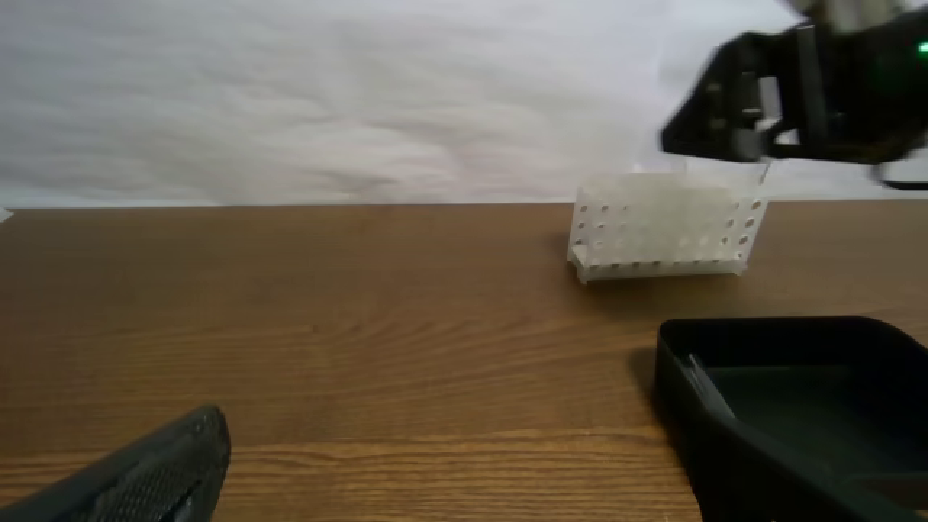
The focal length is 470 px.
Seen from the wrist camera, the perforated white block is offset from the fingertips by 18.8 cm to the right.
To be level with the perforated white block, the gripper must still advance 35.3 cm.
